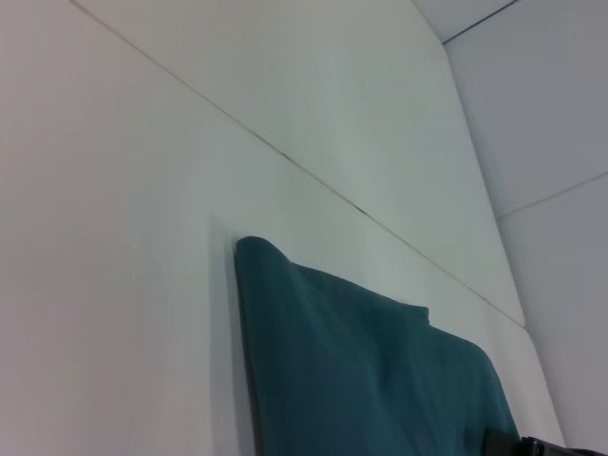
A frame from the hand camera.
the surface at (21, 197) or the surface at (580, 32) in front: The surface at (21, 197)
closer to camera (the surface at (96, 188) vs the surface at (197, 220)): The surface at (96, 188)
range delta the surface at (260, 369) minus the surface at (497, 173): -65.5 cm
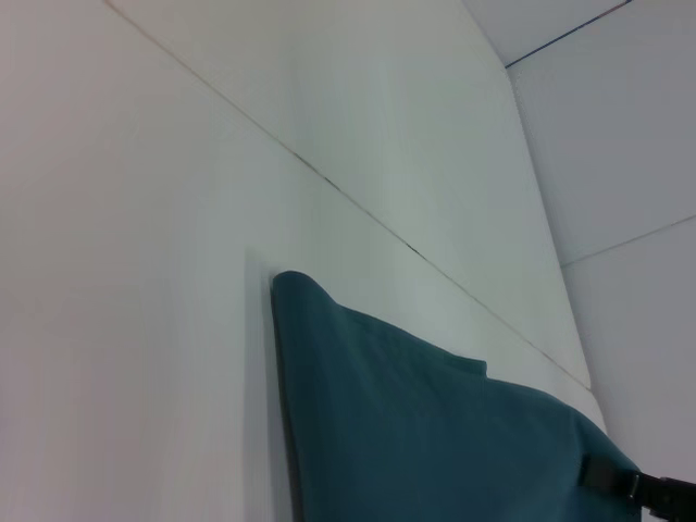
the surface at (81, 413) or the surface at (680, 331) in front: The surface at (81, 413)
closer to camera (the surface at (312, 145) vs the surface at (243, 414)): The surface at (243, 414)
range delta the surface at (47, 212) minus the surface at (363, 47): -33.7 cm
